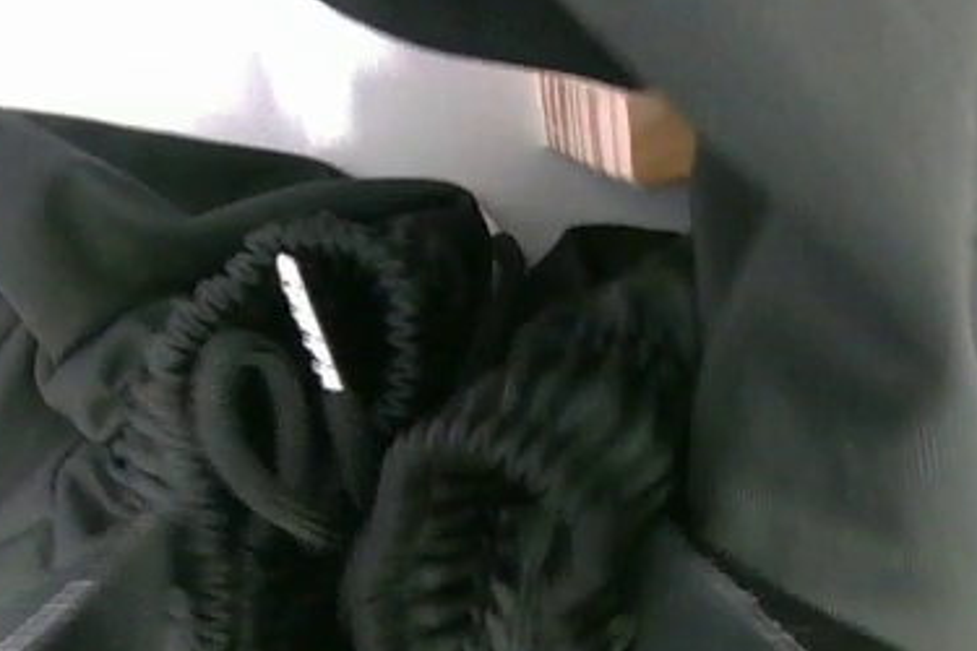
Query: Could you work out how far sideways the hand needs to shift to line up with the bunched elastic waistband located at (x=420, y=537)?
Result: right: 0.3 cm
